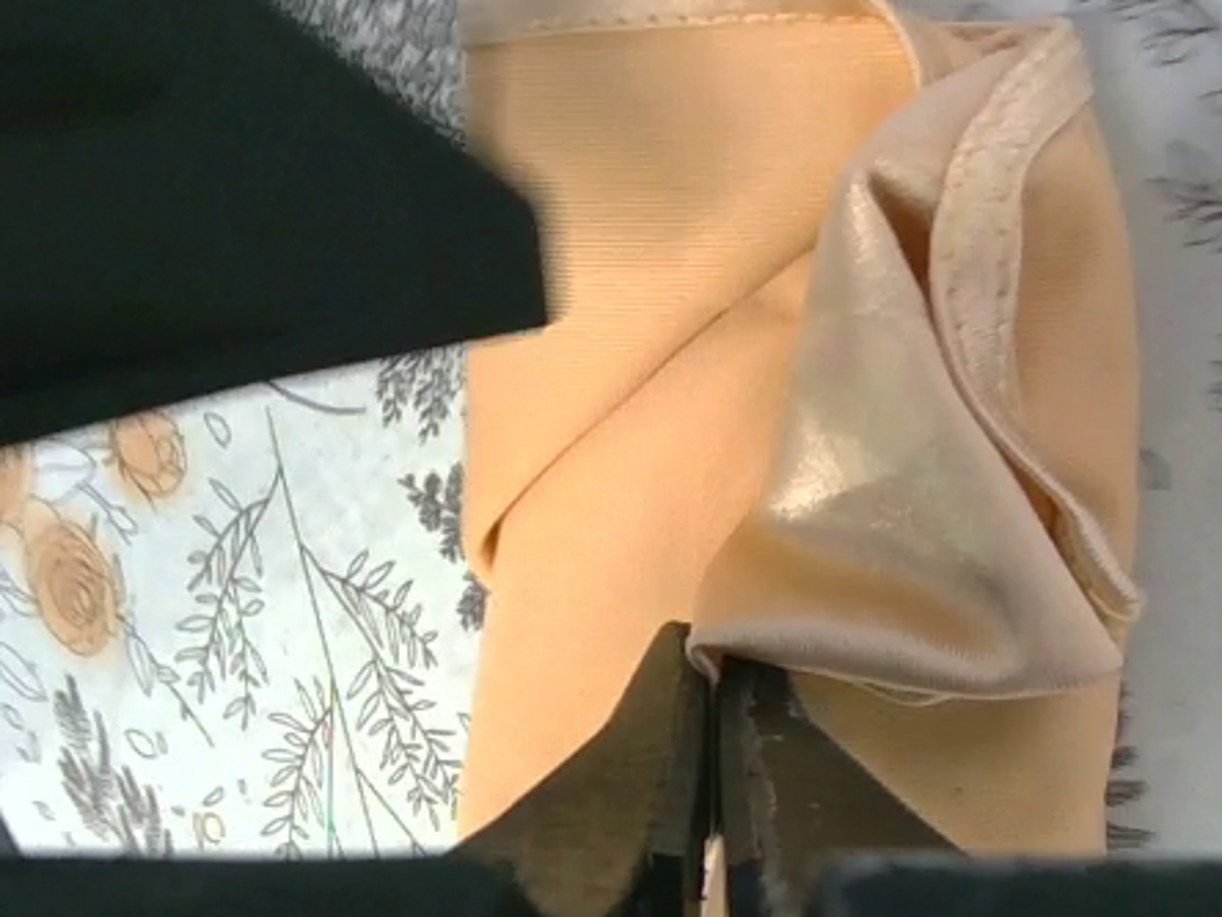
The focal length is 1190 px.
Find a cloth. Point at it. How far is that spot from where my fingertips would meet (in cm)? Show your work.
Where the fingertips would meet: pixel (715, 650), depth ≈ 14.9 cm
Cloth: pixel (802, 436), depth ≈ 11.5 cm
Ahead = object depth − fingertip depth = 11.5 − 14.9 = -3.4 cm
Right of the fingertips ≈ 0.9 cm
Down from the fingertips ≈ -2.5 cm
Distance = √(ahead² + right² + down²) = √((-3.4)² + 0.9² + (-2.5)²) = 4.3 cm
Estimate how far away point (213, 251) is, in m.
0.089
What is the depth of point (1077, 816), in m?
0.138
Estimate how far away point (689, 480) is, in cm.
14.5
